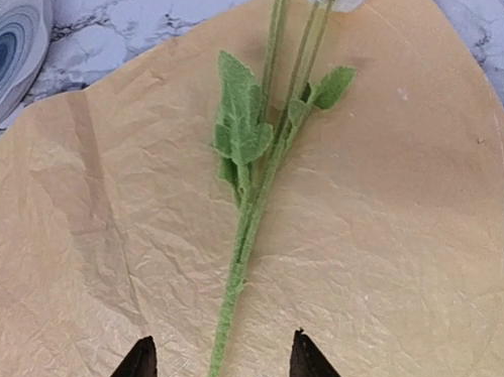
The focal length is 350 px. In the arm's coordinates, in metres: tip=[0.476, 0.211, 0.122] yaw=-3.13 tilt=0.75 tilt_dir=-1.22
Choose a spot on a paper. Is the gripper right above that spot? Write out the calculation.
Paper: at (403, 249)
Where the gripper would land: (275, 309)
Offset right in the picture ≈ 0.075 m
Offset up in the picture ≈ 0.030 m
Picture right, in the arm's axes = (cos(yaw), sin(yaw)) = (cos(-3.13), sin(-3.13)) = (-1.000, -0.012)
Picture up, in the arm's axes = (-sin(yaw), cos(yaw)) = (0.012, -1.000)
Move = offset right · picture right + offset up · picture up = 0.075 · (-1.000, -0.012) + 0.030 · (0.012, -1.000) = (-0.075, -0.031) m
Goal = tip + move = (0.476, 0.211) + (-0.075, -0.031) = (0.401, 0.180) m
Length of the move = √((-0.075)² + (-0.031)²) = 0.081 m
Lined up (within 0.02 m)? 0.081 ≥ 0.02, so no
